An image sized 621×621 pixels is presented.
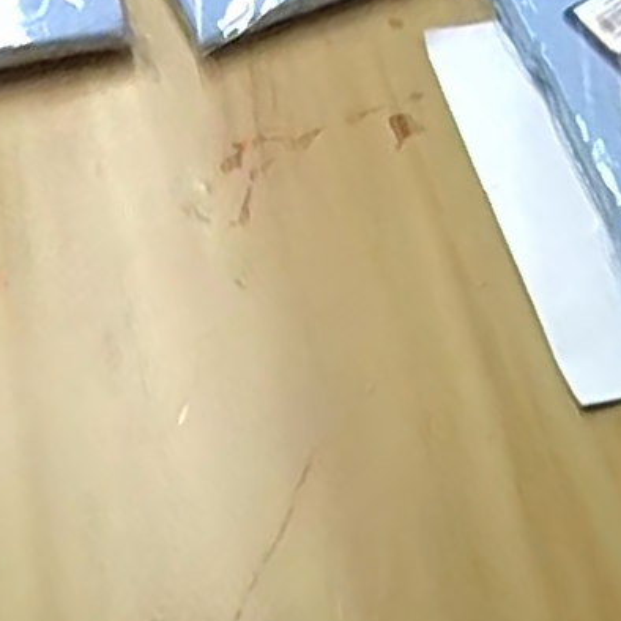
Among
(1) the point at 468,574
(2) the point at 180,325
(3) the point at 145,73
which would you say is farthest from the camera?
(3) the point at 145,73

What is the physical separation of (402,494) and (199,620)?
0.294ft

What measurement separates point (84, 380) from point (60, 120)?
0.133 metres

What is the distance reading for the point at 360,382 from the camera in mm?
407

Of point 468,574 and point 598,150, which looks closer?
point 468,574

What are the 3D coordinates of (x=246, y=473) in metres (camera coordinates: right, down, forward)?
(-0.025, 0.063, 0.389)

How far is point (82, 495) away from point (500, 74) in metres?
0.275

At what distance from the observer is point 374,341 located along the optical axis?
0.414 meters

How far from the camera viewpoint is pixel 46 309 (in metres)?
0.413

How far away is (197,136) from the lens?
45.1cm

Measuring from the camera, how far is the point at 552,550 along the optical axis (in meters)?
0.381

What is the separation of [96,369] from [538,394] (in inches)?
7.20

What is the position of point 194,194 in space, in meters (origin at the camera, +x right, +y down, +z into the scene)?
(-0.054, -0.054, 0.438)

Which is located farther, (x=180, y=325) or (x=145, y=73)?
(x=145, y=73)

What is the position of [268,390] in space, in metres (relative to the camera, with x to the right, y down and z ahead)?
(-0.018, 0.032, 0.404)

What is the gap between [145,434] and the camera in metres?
0.395

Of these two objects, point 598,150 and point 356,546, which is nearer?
point 356,546

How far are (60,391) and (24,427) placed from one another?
0.065 ft

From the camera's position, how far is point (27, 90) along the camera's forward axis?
45.6 centimetres

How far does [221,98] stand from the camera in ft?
1.510

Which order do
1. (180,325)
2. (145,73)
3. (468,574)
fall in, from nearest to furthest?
(468,574) → (180,325) → (145,73)

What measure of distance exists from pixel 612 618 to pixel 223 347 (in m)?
0.183

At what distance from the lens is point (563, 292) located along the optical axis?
419 mm
